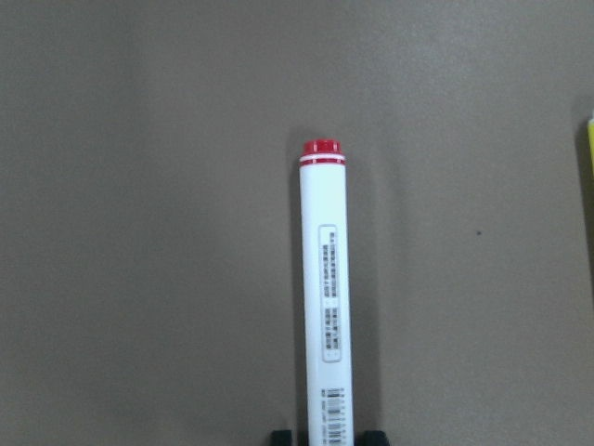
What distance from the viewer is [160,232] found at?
0.15 m

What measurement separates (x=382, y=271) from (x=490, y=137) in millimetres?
64

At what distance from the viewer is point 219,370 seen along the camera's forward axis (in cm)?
15.3

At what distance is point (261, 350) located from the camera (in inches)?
6.05

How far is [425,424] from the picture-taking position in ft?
0.51

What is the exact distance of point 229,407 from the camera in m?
0.15

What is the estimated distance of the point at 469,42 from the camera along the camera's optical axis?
161 millimetres

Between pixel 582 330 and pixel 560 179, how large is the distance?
5.6 cm

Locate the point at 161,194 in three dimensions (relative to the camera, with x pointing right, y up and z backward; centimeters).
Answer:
(-4.9, 1.1, -15.5)

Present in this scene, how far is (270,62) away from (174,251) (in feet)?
0.25

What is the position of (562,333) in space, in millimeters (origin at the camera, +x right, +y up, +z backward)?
(97, -40, -157)

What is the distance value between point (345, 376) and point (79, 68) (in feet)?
0.47

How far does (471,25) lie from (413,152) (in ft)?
0.18

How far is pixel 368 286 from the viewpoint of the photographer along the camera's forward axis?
0.16m

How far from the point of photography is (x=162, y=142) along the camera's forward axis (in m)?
0.16

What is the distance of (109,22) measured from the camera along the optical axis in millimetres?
157

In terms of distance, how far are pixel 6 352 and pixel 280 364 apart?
9.6 cm

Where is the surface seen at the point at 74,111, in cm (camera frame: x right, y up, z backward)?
(-8.0, 4.1, -15.5)
